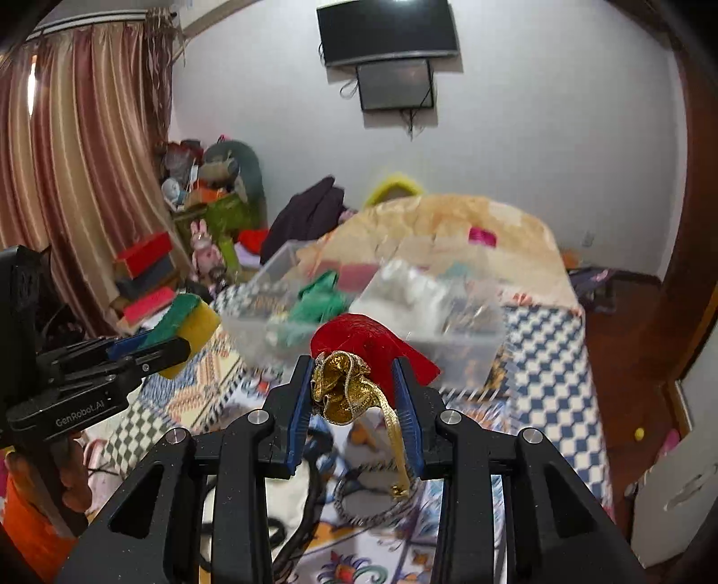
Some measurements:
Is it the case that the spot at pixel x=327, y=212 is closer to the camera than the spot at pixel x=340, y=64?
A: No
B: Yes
B
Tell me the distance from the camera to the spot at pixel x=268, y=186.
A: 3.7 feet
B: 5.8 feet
B
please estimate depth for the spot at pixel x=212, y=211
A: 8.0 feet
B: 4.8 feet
B
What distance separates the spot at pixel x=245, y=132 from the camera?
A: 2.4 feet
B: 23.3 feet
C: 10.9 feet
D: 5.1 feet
D
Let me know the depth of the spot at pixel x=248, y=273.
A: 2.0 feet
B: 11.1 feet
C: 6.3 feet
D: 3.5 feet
D
